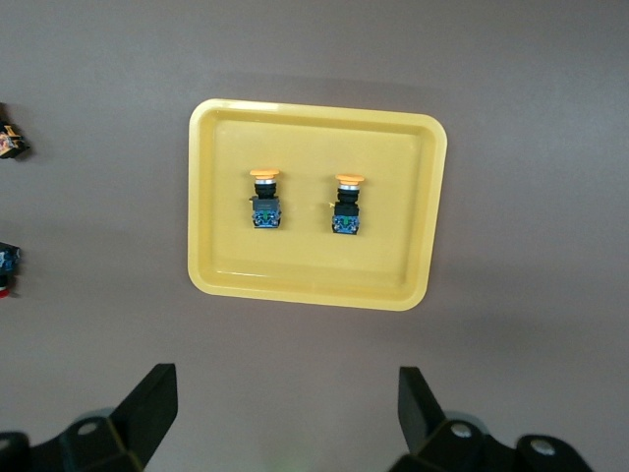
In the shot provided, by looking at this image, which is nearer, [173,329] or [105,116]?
[105,116]

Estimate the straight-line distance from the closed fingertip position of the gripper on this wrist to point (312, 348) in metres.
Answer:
0.428

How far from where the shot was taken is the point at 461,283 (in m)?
0.547

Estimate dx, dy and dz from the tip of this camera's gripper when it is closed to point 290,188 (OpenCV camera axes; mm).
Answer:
(-26, -128, 368)

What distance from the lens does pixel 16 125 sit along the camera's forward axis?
52.8 cm

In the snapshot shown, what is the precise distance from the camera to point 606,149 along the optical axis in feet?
1.647

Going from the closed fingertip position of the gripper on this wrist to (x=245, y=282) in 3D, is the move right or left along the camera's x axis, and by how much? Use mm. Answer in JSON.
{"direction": "left", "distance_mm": 92}

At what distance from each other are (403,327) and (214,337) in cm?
28.6

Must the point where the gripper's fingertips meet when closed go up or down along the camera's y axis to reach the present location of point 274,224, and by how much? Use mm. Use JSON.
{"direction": "up", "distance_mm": 77}

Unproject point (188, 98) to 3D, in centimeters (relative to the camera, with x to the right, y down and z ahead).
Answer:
(-17.4, -18.8, 51.2)

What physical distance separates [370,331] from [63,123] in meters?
0.528

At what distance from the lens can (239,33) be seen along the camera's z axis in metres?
0.493

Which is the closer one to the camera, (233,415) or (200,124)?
(200,124)

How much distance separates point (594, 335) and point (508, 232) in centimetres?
20.8

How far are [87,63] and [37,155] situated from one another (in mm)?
150

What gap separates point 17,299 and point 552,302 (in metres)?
0.806

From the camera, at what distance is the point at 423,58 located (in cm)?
48.9

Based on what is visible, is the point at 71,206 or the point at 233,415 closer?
the point at 71,206

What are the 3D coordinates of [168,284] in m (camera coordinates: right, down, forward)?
(-0.222, 0.070, 0.568)

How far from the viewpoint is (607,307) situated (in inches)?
21.45

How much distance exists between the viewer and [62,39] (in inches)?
19.81

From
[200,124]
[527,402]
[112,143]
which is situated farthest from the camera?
[527,402]

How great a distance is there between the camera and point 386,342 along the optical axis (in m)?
0.571

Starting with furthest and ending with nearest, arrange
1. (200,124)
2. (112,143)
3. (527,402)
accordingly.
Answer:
1. (527,402)
2. (112,143)
3. (200,124)

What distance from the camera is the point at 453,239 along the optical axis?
53.5 cm

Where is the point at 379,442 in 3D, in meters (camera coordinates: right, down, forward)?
(0.101, 0.327, 0.605)

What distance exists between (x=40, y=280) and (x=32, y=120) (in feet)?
0.774
